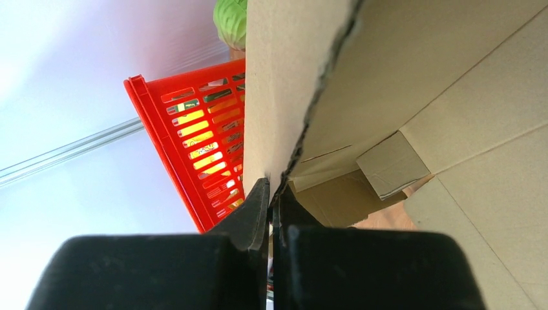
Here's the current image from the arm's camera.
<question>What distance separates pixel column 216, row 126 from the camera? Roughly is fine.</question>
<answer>15 in</answer>
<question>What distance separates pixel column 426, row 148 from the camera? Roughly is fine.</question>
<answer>11 in</answer>
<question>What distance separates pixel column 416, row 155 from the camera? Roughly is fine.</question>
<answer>12 in</answer>
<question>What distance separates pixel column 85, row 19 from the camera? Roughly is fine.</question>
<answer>19 in</answer>
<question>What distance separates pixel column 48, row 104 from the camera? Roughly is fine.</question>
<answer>24 in</answer>
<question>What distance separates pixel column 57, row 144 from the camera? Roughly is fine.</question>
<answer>30 in</answer>
